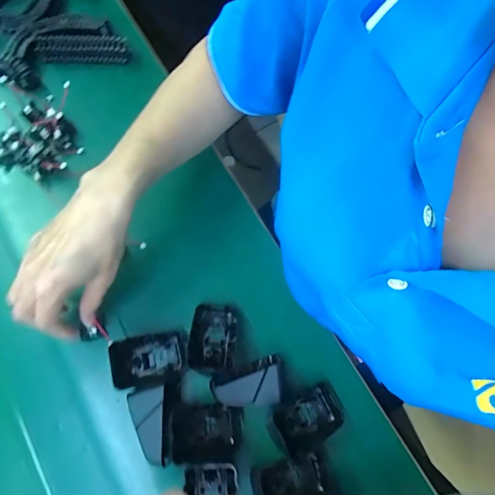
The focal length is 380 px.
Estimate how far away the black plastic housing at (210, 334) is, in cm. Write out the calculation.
Opposite edges: (211, 303), (211, 373)
Actual size: about 6.9 cm
Size in the image = 373 - 303 = 70 px
Depth = focal length * actual size / size in the image = 380 * 6.9 / 70 = 37.5 cm
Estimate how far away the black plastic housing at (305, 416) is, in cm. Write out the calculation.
Opposite edges: (273, 440), (340, 401)
Actual size: about 7.2 cm
Size in the image = sqrt((340 - 273)^2 + (440 - 401)^2) = 78 px
Depth = focal length * actual size / size in the image = 380 * 7.2 / 78 = 35.1 cm
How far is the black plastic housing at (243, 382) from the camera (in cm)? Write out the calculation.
Opposite edges: (211, 391), (281, 364)
Actual size: about 7.0 cm
Size in the image = sqrt((281 - 211)^2 + (391 - 364)^2) = 75 px
Depth = focal length * actual size / size in the image = 380 * 7.0 / 75 = 35.5 cm
